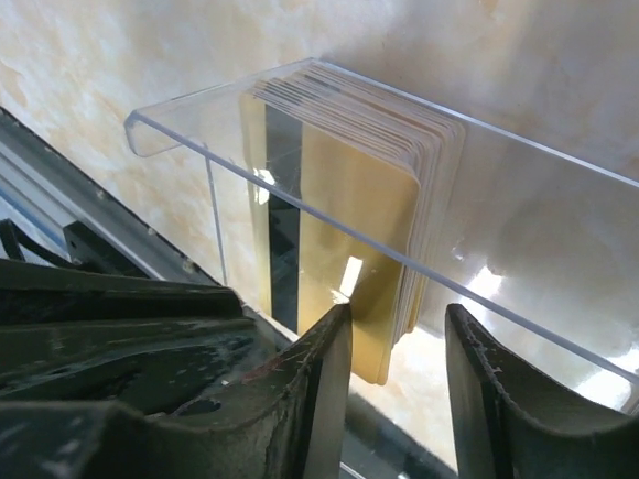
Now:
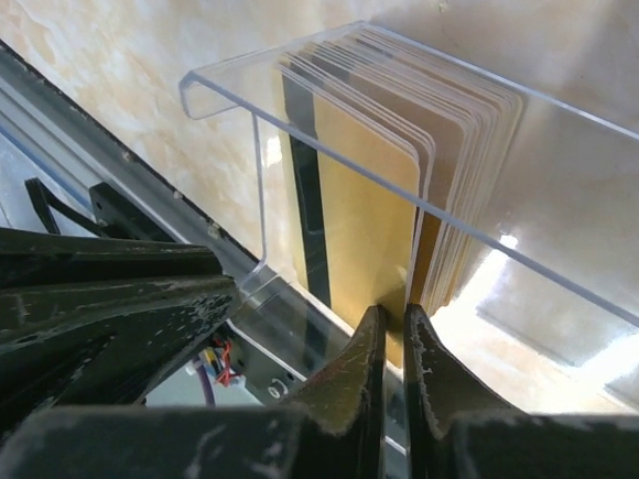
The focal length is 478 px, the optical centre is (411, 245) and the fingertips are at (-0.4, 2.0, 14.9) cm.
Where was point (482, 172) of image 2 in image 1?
[429, 198]
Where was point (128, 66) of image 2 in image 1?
[97, 107]
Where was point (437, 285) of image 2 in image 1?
[401, 313]
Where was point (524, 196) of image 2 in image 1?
[475, 221]
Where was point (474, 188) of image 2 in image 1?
[423, 215]
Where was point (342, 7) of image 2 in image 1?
[293, 45]
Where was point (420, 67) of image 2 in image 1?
[366, 100]
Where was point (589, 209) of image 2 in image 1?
[536, 232]
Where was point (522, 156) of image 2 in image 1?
[469, 182]
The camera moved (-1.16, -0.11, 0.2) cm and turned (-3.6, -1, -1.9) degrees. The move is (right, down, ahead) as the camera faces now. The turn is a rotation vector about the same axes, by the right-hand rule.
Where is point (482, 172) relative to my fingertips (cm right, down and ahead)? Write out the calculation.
In image 1: (429, 198)
Lens distortion: small
Without the rotation = (429, 198) rotated by (3.6, 1, 1.9) degrees = (440, 168)
Disparity in x = 440 − 482 = -42 px
Pixels from centre = 440 − 411 = 29 px
Depth = (focal length × move right − pixels from centre × move ahead) / disparity = (478 × (-1.16) − 29 × 0.2) / (-42) = (-554.48 − 5.8) / (-42) = -560.28 / (-42) = 13.3 cm
Right of the camera = (x − centre x) × depth / focal length = (482 − 411) × 13.3 / 478 = 2.0 cm
Down from the camera = (y − centre y) × depth / focal length = (172 − 245) × 13.3 / 478 = -2.0 cm
Offset = (right, down, depth) − fingertips = (2.0, -2.0, 13.3) − (-0.4, 2.0, 14.9) = (2.4, -4.0, -1.6) cm
Between the fingers? no
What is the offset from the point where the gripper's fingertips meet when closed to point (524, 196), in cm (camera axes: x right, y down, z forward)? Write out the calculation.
In image 1: (475, 221)
Lens distortion: small
Without the rotation = (475, 221) rotated by (3.6, 1, 1.9) degrees = (485, 193)
Disparity in x = 485 − 524 = -39 px
Pixels from centre = 485 − 411 = 74 px
Depth = (focal length × move right − pixels from centre × move ahead) / disparity = (478 × (-1.16) − 74 × 0.2) / (-39) = (-554.48 − 14.8) / (-39) = -569.28 / (-39) = 14.6 cm
Right of the camera = (x − centre x) × depth / focal length = (524 − 411) × 14.6 / 478 = 3.5 cm
Down from the camera = (y − centre y) × depth / focal length = (196 − 245) × 14.6 / 478 = -1.5 cm
Offset = (right, down, depth) − fingertips = (3.5, -1.5, 14.6) − (-0.4, 2.0, 14.9) = (3.9, -3.5, -0.3) cm
Between the fingers? no
